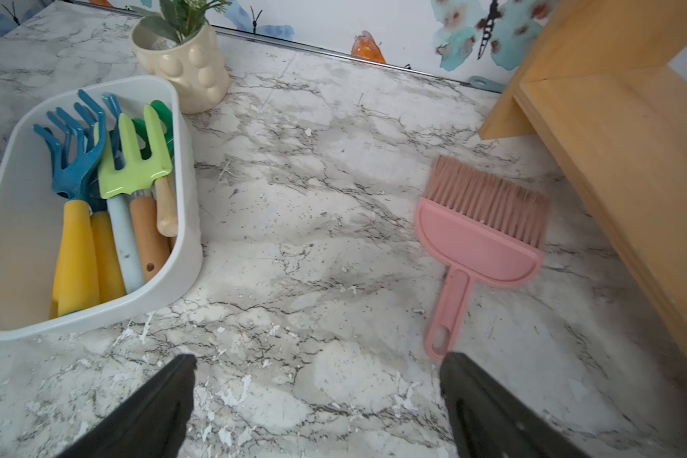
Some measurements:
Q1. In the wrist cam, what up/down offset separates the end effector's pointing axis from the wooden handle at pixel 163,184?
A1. 0.7 cm up.

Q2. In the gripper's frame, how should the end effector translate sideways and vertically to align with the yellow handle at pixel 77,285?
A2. 18.5 cm left, 4.6 cm down.

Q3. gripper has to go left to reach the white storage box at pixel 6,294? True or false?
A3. True.

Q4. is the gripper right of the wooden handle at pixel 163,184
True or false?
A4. True.

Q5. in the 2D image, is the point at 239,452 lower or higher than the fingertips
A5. Lower.

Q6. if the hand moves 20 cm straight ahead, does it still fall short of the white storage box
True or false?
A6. False.

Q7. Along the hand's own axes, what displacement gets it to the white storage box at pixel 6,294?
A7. 23.3 cm left, 4.7 cm down, 9.1 cm forward.

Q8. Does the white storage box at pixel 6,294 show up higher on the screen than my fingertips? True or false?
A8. True.

